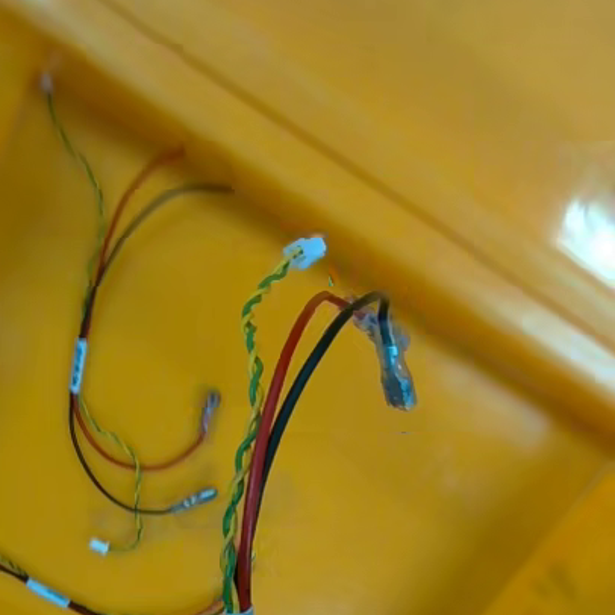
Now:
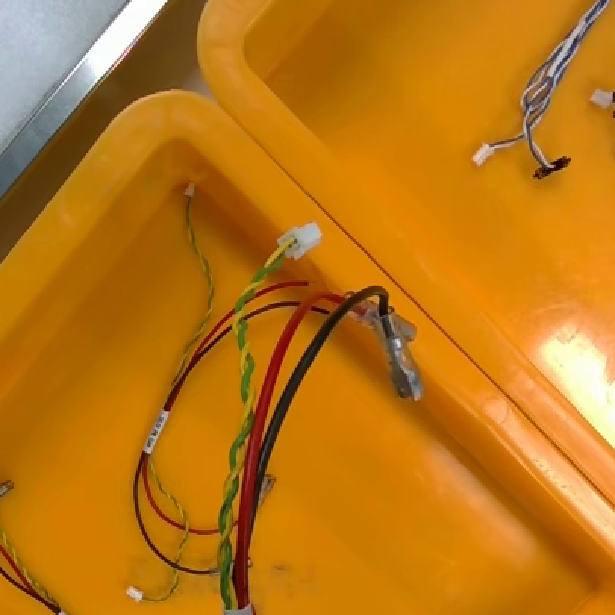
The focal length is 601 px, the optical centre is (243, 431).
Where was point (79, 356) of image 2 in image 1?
out of view
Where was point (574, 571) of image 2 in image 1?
[586, 438]
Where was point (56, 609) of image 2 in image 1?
[24, 578]
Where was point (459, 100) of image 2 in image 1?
out of view
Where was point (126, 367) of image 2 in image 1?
[29, 300]
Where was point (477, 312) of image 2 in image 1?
[380, 130]
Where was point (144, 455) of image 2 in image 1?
[72, 395]
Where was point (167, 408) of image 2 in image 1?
[83, 336]
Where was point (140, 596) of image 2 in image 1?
[105, 547]
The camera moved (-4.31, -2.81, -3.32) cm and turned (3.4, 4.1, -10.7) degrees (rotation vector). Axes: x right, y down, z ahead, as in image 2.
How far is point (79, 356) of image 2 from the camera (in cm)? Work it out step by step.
Match in image 1: out of view, so can't triangulate
Estimated depth ≈ 28.1 cm
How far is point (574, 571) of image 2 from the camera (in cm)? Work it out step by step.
Match in image 1: (586, 438)
Lens distortion: small
Without the rotation = (586, 438) rotated by (-3.4, -4.1, 10.7) degrees = (523, 530)
Shift in x = 523 - 574 = -51 px
Pixels from centre = 523 - 243 = 280 px
Depth = (focal length * move right - pixels from centre * move ahead) / shift = (601 * (-4.31) - 280 * (-3.32)) / (-51) = (-2590.31 - (-929.6)) / (-51) = -1660.71 / (-51) = 32.6 cm
